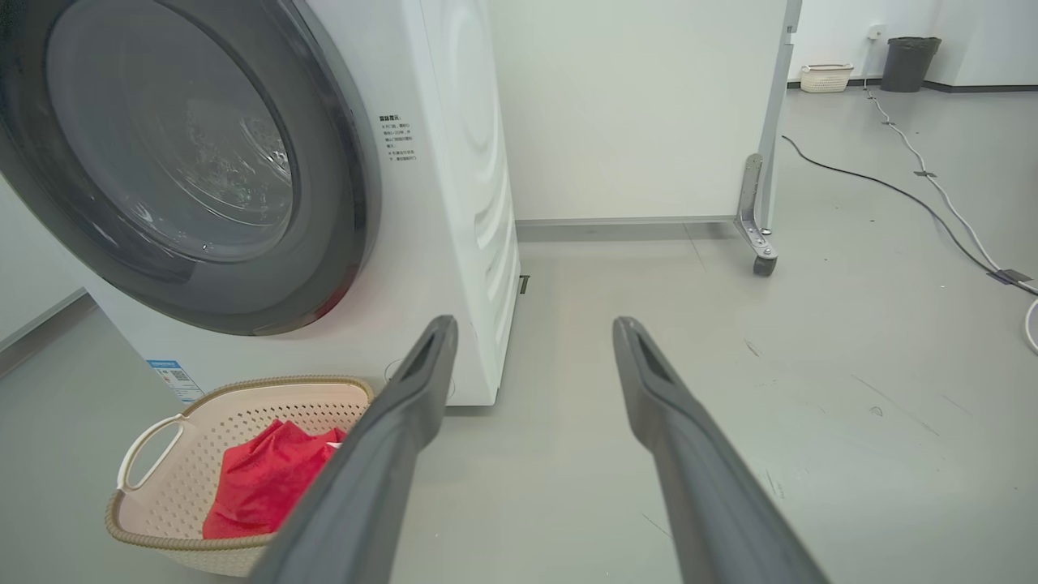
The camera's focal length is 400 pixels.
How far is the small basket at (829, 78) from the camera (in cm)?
241.6
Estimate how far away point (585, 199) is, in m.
0.990
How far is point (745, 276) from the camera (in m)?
0.891
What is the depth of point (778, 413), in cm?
59.2
